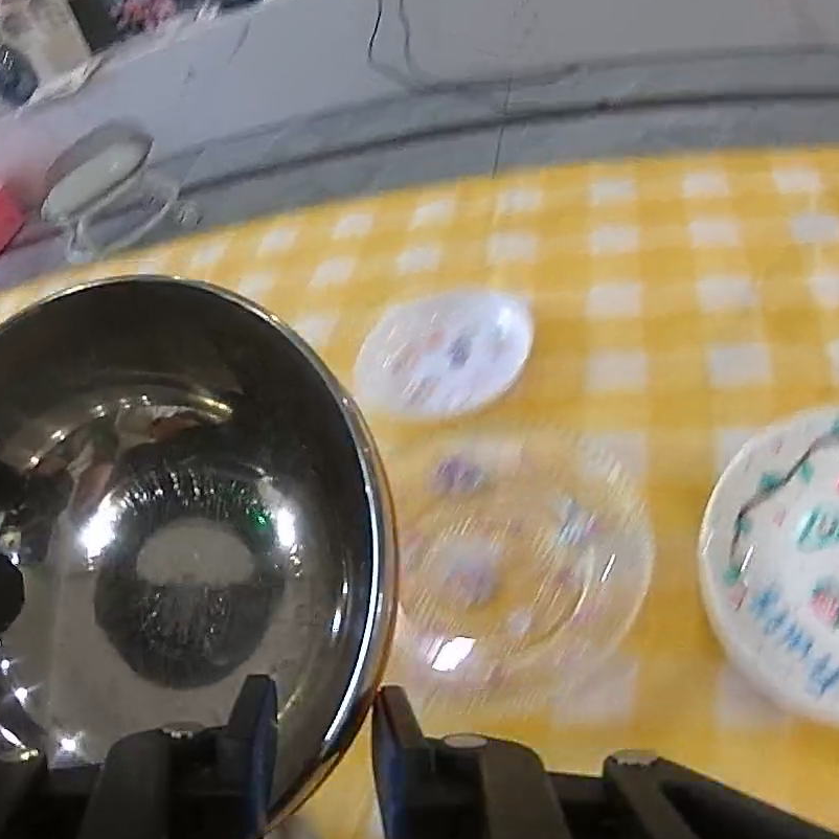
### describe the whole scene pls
A gripper is at the edge of a reflective metal bowl on a table with a yellow and white checkered cloth. To the right are a clear patterned plate and two white ones with colourful designs. Past the table there's a grey surface with a dark cable and some blurry items.

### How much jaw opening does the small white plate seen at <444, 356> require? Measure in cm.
9.6 centimeters

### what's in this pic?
A shiny metal bowl by a gripper's fingers, with a few decorated plates on a checkered tablecloth.

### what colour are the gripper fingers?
black

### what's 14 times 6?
14 times 6 is 84.

